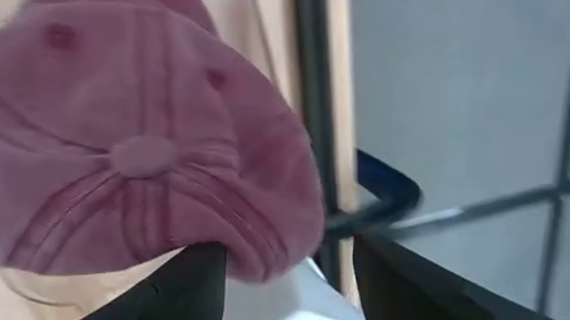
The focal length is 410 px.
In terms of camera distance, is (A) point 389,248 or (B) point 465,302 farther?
(A) point 389,248

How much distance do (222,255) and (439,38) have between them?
1448 millimetres

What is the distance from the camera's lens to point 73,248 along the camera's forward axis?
97mm

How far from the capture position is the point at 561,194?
5.927 feet

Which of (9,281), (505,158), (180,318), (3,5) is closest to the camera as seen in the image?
(180,318)

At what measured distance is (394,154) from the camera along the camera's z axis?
145.8cm

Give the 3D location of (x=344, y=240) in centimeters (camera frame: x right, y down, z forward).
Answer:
(4.9, 6.7, 34.4)

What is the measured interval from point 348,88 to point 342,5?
6.2 cm

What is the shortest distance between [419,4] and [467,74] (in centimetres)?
31.5

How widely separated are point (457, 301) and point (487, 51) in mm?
1590

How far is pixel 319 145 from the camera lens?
0.329 m

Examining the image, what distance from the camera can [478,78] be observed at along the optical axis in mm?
1484

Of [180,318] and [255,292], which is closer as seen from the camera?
[180,318]

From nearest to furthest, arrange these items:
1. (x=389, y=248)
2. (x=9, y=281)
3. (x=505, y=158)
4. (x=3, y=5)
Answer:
(x=389, y=248)
(x=3, y=5)
(x=9, y=281)
(x=505, y=158)

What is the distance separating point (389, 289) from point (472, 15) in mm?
1520

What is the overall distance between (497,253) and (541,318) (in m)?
1.957

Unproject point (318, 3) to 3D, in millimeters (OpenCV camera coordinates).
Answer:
(23, -112, 299)

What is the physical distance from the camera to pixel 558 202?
1811 mm

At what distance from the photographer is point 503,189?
66.27 inches

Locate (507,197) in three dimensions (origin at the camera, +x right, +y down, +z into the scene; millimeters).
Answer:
(885, 150, 1706)

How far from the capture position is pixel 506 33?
4.801 ft

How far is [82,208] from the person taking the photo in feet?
0.322

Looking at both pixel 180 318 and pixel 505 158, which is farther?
pixel 505 158
